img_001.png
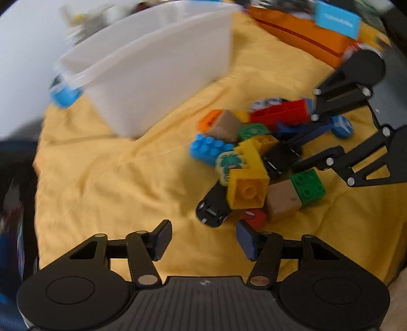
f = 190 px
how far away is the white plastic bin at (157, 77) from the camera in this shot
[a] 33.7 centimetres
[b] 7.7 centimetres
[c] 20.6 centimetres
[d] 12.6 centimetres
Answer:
c
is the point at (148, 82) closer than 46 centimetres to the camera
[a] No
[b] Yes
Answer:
b
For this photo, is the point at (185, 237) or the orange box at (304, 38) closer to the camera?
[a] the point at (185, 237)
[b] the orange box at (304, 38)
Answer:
a
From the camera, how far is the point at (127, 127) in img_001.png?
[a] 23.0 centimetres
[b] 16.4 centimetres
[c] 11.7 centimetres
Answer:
a
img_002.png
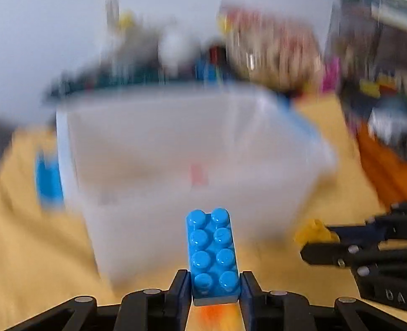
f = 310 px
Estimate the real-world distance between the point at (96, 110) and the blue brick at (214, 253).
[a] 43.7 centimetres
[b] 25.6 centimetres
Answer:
b
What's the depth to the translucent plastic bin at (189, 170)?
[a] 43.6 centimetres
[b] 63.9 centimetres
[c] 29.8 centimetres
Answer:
a
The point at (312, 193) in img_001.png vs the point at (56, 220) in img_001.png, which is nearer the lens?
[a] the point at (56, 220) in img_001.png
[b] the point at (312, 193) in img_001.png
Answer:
b
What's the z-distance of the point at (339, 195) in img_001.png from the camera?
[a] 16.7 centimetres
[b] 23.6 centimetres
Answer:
a
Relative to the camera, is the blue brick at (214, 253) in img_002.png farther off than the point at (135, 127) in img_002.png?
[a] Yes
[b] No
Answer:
b
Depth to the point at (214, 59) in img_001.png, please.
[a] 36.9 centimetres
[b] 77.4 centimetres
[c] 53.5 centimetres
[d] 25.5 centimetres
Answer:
d
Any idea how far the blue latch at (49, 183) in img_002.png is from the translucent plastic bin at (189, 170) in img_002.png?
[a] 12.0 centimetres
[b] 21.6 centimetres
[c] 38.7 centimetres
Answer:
b
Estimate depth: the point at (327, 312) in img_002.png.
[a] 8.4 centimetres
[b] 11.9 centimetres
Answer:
a
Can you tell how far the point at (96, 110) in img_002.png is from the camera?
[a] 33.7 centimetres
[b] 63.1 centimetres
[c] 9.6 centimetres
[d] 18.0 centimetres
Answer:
a
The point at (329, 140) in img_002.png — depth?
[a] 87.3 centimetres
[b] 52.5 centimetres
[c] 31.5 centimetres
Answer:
b
